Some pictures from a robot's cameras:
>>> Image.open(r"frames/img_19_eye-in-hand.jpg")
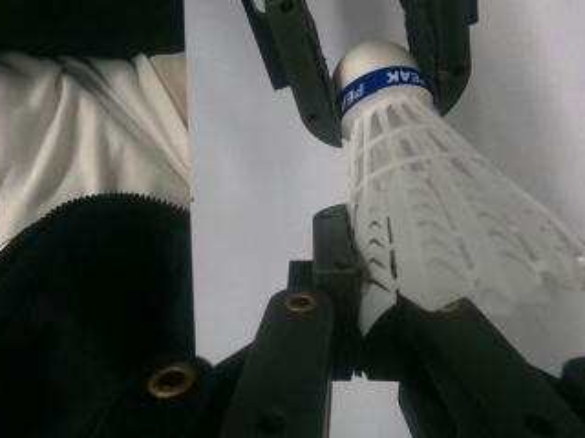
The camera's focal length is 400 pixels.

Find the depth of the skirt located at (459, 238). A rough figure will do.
66 mm
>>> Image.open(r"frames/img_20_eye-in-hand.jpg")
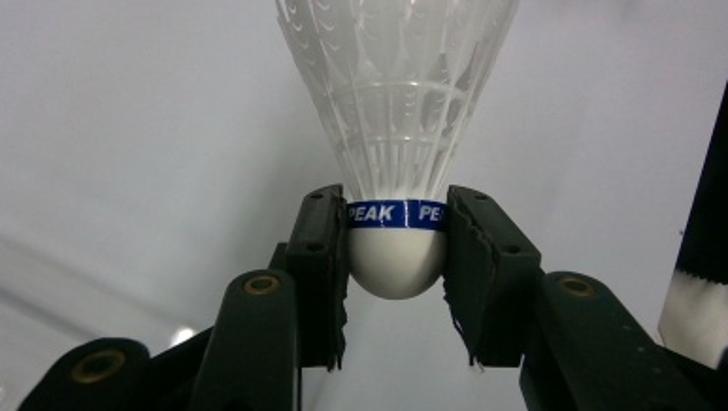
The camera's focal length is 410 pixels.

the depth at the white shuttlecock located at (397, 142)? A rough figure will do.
85 mm
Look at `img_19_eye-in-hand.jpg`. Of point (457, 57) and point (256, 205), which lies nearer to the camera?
Point (457, 57)
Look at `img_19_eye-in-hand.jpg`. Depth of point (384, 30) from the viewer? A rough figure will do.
224 mm
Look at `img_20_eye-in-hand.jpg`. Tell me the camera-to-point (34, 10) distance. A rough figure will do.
267 mm
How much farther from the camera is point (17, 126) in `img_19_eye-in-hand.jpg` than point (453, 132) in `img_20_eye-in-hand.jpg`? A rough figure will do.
167 mm
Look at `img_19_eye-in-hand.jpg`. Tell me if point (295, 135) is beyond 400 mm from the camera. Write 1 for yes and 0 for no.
0
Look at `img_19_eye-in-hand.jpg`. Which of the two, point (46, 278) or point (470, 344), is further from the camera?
Point (46, 278)
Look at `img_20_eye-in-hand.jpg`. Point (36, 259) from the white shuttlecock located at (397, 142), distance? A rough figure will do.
252 mm
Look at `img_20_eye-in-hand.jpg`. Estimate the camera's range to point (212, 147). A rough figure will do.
242 mm
